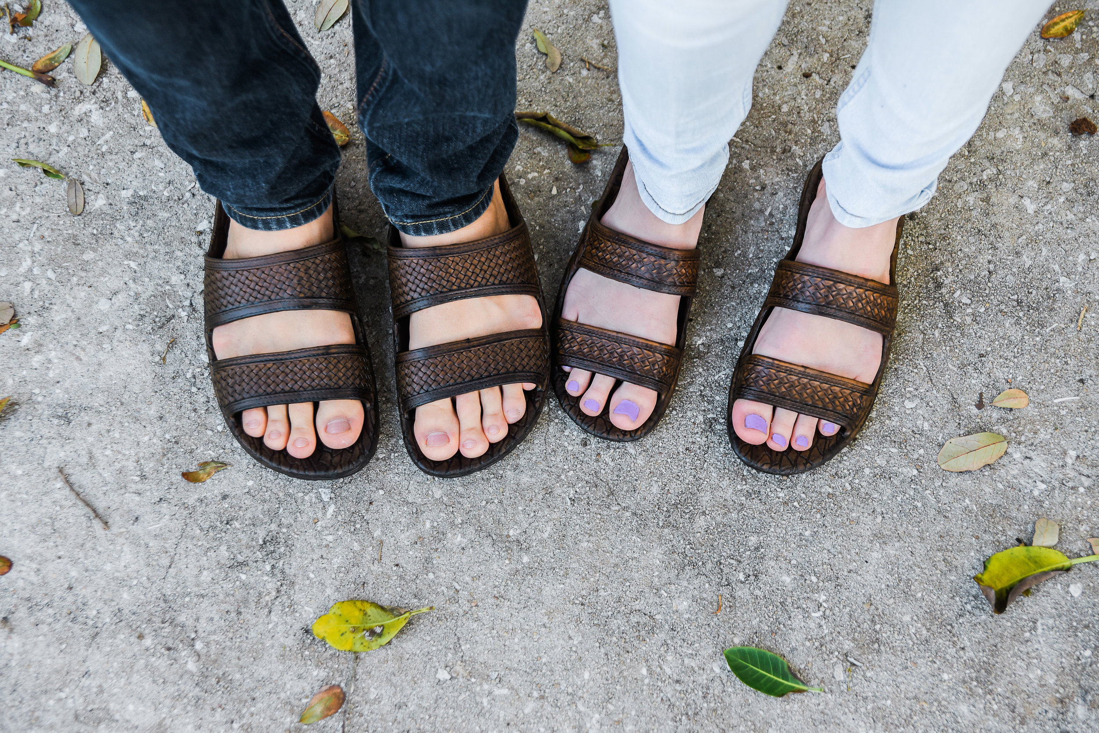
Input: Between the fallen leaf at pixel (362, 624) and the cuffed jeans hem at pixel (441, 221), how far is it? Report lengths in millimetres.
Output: around 289 millimetres
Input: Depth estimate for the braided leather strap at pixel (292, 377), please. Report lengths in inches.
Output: around 19.5 inches
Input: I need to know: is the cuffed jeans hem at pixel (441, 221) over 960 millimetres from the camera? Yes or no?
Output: no
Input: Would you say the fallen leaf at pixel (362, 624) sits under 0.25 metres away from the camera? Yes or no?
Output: no
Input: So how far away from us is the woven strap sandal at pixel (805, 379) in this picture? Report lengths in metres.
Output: around 0.507 metres
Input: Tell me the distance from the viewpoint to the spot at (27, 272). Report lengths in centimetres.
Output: around 56.9 centimetres
